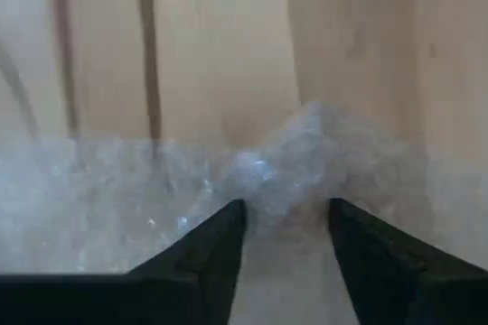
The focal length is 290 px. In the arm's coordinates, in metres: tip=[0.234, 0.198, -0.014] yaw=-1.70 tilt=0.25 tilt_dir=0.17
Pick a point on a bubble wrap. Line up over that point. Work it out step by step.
Bubble wrap: at (274, 171)
Where the gripper would land: (292, 213)
Offset right in the image ~ -0.006 m
Offset up in the image ~ 0.016 m
Image right, in the arm's axes = (cos(yaw), sin(yaw)) = (cos(-1.70), sin(-1.70)) = (-0.129, -0.992)
Image up, in the arm's axes = (-sin(yaw), cos(yaw)) = (0.992, -0.129)
Move = offset right * image right + offset up * image up = -0.006 * (-0.129, -0.992) + 0.016 * (0.992, -0.129) = (0.017, 0.004) m
Target = tip + move = (0.234, 0.198) + (0.017, 0.004) = (0.251, 0.202) m
Distance to move = sqrt(0.017**2 + 0.004**2) = 0.017 m
Lined up already (within 0.02 m)? 0.017 < 0.02, so yes
